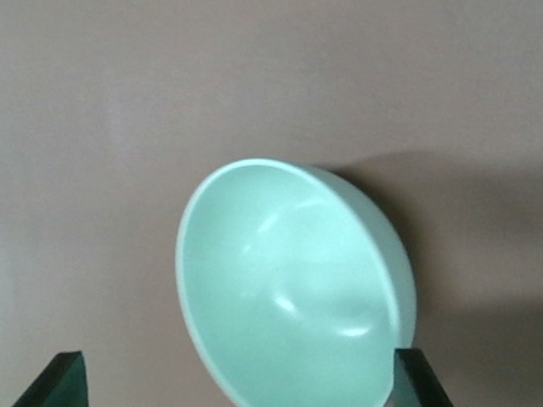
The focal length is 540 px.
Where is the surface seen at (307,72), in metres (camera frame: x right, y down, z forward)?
(0.019, -0.070, 0.282)

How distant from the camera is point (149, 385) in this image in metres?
0.438

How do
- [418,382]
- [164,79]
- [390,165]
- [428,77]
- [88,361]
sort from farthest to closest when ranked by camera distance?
[88,361] > [164,79] > [390,165] > [428,77] > [418,382]

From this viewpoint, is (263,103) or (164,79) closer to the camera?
(263,103)

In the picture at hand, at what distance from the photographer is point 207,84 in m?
0.334

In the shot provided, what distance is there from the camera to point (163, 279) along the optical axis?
40.1 centimetres

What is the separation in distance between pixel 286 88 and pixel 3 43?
35.1 centimetres

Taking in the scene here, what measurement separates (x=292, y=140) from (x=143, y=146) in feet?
0.451

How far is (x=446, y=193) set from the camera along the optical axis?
24.5cm

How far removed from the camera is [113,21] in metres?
0.386

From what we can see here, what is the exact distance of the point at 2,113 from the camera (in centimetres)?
53.2

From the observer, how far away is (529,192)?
220 millimetres

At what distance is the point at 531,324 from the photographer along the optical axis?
231mm

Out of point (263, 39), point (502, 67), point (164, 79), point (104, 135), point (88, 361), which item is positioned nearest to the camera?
point (502, 67)

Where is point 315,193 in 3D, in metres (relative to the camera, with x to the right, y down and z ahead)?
(0.023, -0.005, 0.282)

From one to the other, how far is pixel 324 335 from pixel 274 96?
13.4 centimetres

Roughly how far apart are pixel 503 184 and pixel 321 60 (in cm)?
10.9

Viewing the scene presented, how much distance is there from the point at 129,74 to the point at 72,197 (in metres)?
0.141

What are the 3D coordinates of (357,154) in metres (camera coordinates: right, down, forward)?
(0.044, -0.025, 0.272)

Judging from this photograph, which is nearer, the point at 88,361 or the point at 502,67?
the point at 502,67

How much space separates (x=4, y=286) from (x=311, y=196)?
0.455 metres

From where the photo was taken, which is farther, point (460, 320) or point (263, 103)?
point (263, 103)

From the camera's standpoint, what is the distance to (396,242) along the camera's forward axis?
240 mm
